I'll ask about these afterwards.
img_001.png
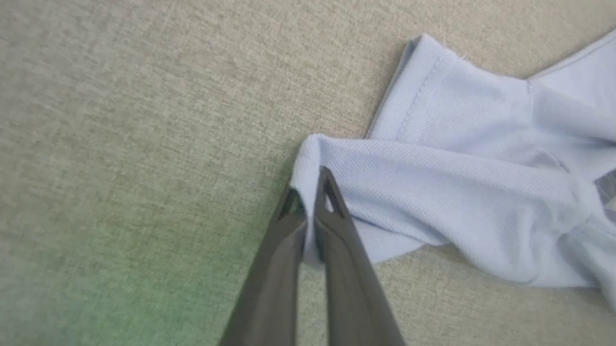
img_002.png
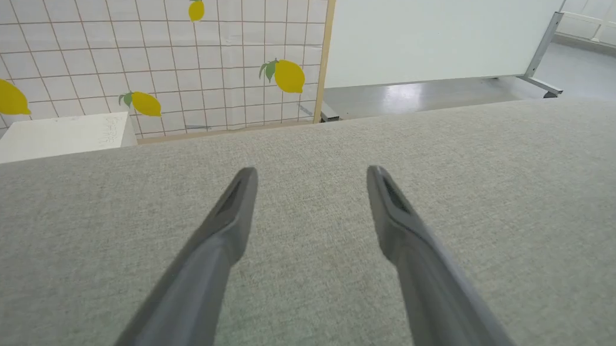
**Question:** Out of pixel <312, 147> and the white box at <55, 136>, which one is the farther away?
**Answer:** The white box at <55, 136>.

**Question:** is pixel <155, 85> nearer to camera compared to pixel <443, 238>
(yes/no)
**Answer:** No.

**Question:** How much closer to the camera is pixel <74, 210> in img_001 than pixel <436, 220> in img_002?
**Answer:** 7 cm.

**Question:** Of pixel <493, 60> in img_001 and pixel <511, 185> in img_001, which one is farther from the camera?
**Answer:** Pixel <493, 60> in img_001.

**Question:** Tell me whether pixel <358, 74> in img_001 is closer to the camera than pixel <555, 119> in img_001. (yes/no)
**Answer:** Yes.

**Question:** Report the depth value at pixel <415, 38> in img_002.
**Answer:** 98 cm.

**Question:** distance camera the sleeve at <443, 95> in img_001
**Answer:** 12 cm.

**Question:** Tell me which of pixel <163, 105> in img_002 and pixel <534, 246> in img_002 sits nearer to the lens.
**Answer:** Pixel <534, 246> in img_002.

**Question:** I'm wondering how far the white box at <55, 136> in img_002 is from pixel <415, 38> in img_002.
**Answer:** 106 cm.

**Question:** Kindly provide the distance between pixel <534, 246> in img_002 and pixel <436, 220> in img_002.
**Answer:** 5 cm.

